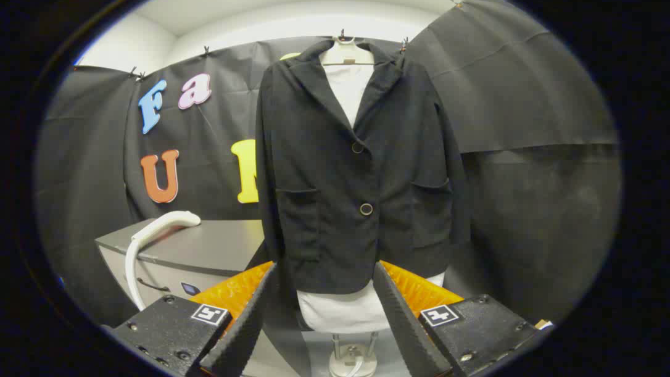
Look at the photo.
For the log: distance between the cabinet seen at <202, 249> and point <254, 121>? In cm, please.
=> 68.1 centimeters
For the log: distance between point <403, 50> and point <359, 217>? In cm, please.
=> 111.5 centimeters
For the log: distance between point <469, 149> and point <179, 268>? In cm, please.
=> 87.2 centimeters
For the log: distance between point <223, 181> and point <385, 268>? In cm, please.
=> 86.8 centimeters
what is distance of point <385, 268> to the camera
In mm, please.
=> 131 millimeters
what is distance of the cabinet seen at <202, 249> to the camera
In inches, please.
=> 12.7 inches
